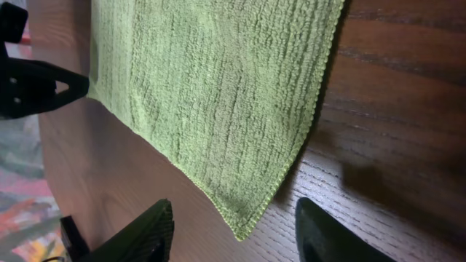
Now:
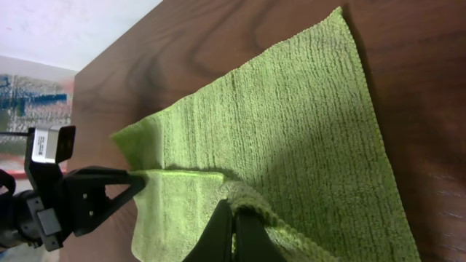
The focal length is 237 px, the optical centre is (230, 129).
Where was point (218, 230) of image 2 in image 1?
on the gripper
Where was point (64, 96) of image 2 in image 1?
out of view
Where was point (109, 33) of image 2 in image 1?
out of view
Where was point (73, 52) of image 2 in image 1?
out of view
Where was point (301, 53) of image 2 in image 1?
out of view
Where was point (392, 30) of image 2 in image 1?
out of view
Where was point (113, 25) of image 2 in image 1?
out of view
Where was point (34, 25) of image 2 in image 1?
out of view
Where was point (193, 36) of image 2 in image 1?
out of view
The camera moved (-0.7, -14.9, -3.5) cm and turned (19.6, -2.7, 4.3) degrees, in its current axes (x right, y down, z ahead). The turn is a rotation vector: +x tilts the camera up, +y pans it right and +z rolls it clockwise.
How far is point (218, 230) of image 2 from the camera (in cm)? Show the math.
Same point in image 1: it moves with the camera, so can't triangulate
Depth by eye ≈ 6.7 cm
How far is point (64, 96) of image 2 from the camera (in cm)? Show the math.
Same point in image 1: out of view, so can't triangulate
Depth by eye ≈ 96.1 cm
